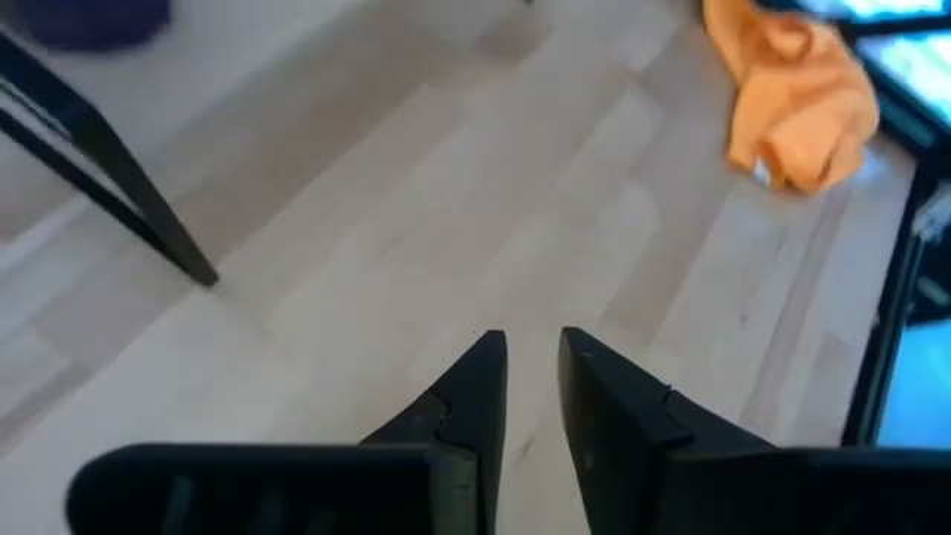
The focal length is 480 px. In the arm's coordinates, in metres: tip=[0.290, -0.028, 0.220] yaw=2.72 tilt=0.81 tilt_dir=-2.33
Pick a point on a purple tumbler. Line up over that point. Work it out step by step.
Purple tumbler: at (75, 24)
Spot straight below the gripper: (381, 435)
Gap right in the image: about -0.150 m
Gap up in the image: about 0.133 m
Image right, in the arm's axes = (cos(yaw), sin(yaw)) = (cos(2.72), sin(2.72)) = (-0.912, 0.409)
Image up, in the arm's axes = (-sin(yaw), cos(yaw)) = (-0.409, -0.912)
Move = gap right * image right + gap up * image up = -0.150 * (-0.912, 0.409) + 0.133 * (-0.409, -0.912) = (0.082, -0.183) m
Target = tip + move = (0.290, -0.028) + (0.082, -0.183) = (0.372, -0.211) m
Distance to move = sqrt(0.082^2 + (-0.183)^2) = 0.201 m
Lined up before the move (within 0.02 m)? 0.201 >= 0.02, so no
